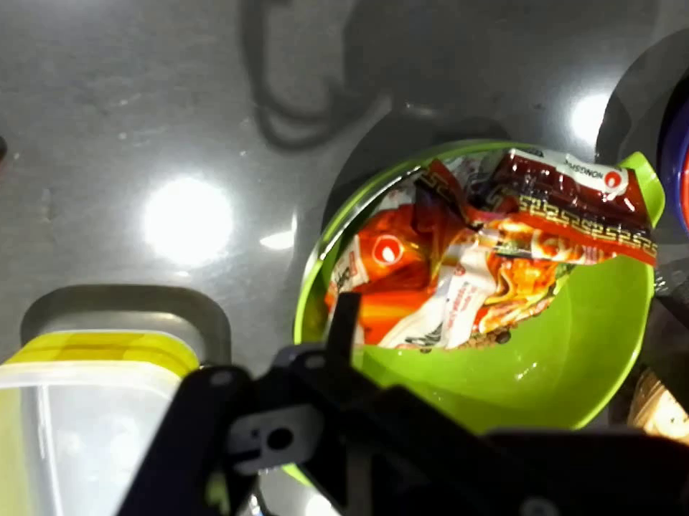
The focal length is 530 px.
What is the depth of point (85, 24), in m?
0.260
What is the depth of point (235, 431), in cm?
9.6
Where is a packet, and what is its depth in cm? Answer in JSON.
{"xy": [471, 242], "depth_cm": 20.5}
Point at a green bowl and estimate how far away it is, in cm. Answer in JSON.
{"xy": [541, 380], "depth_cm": 34.4}
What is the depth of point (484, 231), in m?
0.202
